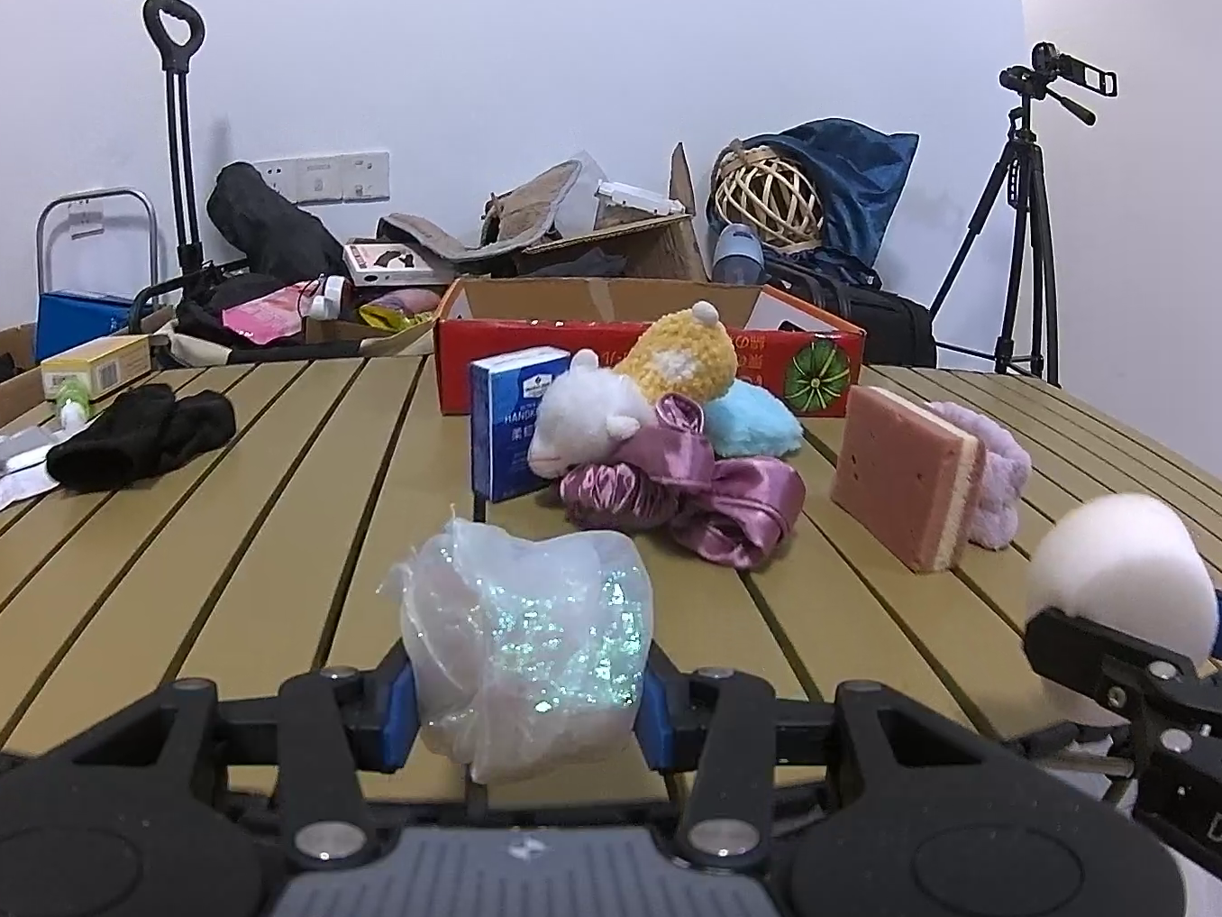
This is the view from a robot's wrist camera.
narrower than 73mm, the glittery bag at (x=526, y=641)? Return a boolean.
True
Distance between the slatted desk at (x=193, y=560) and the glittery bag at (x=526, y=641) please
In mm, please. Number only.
245
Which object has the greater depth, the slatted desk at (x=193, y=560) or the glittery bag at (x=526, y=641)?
slatted desk
